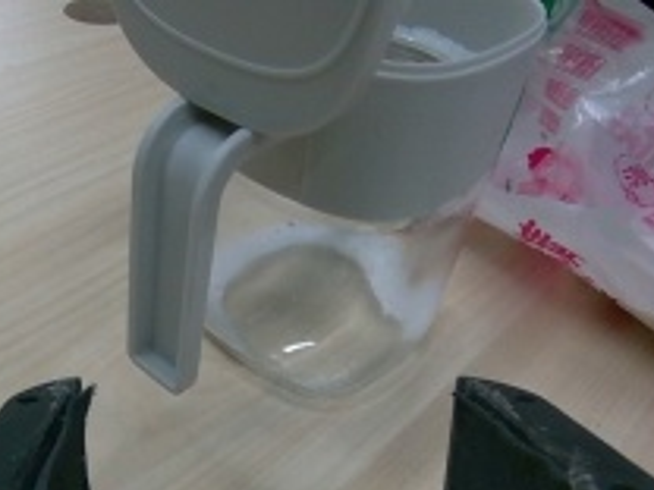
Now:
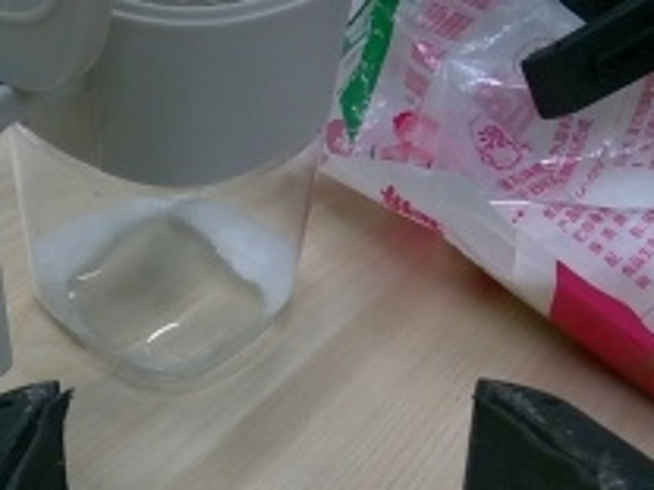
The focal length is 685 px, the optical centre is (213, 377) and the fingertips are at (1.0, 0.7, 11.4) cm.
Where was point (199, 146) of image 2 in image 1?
[397, 183]
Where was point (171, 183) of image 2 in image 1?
[366, 217]
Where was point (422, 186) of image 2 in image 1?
[568, 222]
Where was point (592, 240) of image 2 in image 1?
out of view
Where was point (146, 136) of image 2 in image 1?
[350, 174]
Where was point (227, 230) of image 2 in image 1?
[381, 258]
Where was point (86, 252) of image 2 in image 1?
[234, 273]
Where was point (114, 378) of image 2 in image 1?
[271, 394]
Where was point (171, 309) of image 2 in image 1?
[319, 330]
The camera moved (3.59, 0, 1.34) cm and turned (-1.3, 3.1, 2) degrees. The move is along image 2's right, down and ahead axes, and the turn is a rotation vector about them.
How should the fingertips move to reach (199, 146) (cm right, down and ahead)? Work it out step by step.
Same point in image 1: (397, 183)
Lens distortion: small
Without the rotation = (397, 183) rotated by (1.3, -3.1, -2) degrees = (352, 163)
Shift in x = 352 - 199 = 153 px
Pixels from centre = 352 - 213 = 139 px
Depth = (focal length × move right - pixels from centre × move ahead) / shift = (685 × 3.59 - 139 × 1.34) / 153 = (2459.15 - 186.26) / 153 = 2272.89 / 153 = 14.9 cm
Right of the camera = (x - centre x) × depth / focal length = (199 - 213) × 14.9 / 685 = -0.3 cm
Down from the camera = (y - centre y) × depth / focal length = (146 - 377) × 14.9 / 685 = -5.0 cm
From the fingertips = (right, down, depth) - fingertips = (-0.3, -5.0, 14.9) - (1.0, 0.7, 11.4) = (-1.3, -5.7, 3.5) cm
Between the fingers? no
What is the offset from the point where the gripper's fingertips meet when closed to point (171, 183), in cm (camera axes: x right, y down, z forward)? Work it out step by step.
Same point in image 1: (366, 217)
Lens distortion: small
Without the rotation = (366, 217) rotated by (1.3, -3.1, -2) degrees = (322, 198)
Shift in x = 322 - 171 = 151 px
Pixels from centre = 322 - 213 = 109 px
Depth = (focal length × move right - pixels from centre × move ahead) / shift = (685 × 3.59 - 109 × 1.34) / 151 = (2459.15 - 146.06) / 151 = 2313.09 / 151 = 15.3 cm
Right of the camera = (x - centre x) × depth / focal length = (171 - 213) × 15.3 / 685 = -0.9 cm
Down from the camera = (y - centre y) × depth / focal length = (183 - 377) × 15.3 / 685 = -4.3 cm
From the fingertips = (right, down, depth) - fingertips = (-0.9, -4.3, 15.3) - (1.0, 0.7, 11.4) = (-1.9, -5.0, 3.9) cm
Between the fingers? no
